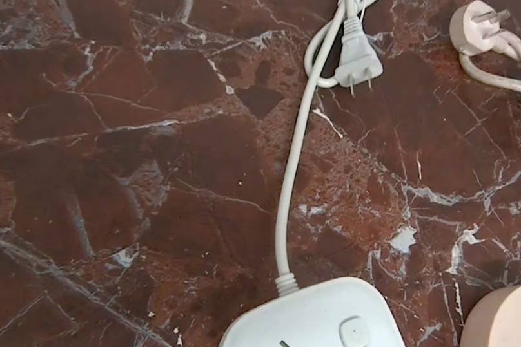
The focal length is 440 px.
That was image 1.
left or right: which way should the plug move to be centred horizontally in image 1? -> left
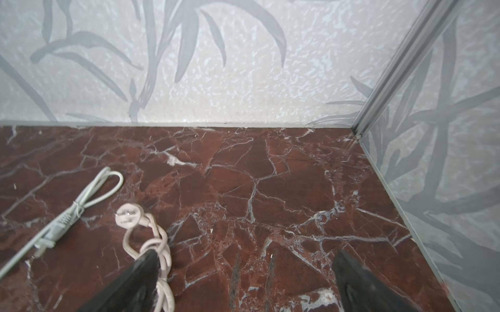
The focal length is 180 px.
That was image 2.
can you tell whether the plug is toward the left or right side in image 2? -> left
